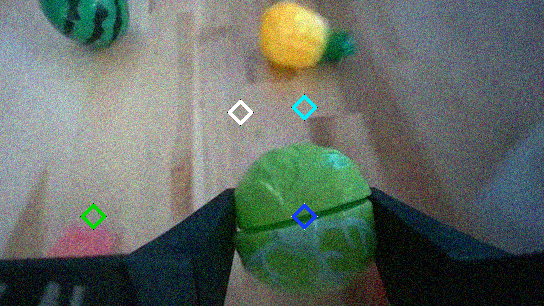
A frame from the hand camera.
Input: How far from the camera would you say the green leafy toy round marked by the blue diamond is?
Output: 3.1 inches.
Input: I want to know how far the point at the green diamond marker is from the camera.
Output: 7.1 inches.
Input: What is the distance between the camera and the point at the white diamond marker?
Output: 8.5 inches.
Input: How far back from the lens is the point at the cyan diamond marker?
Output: 8.7 inches.
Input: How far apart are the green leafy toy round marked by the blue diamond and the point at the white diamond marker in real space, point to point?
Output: 6.0 inches.
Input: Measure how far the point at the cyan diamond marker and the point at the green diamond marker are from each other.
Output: 6.6 inches.
